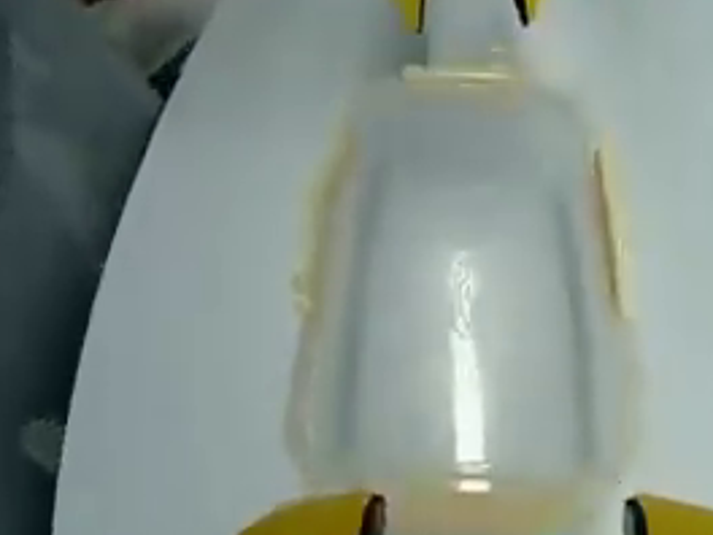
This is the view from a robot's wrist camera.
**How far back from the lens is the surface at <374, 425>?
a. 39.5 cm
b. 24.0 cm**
b.

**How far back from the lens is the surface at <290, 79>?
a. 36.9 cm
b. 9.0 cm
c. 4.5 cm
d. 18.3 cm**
a.

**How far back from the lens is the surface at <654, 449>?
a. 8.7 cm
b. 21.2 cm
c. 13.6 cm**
b.

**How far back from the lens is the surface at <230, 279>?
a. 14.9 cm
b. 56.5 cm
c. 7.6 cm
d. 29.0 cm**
d.

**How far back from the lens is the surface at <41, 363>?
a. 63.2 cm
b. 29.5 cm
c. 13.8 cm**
b.

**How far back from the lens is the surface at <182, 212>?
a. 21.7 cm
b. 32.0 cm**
b.

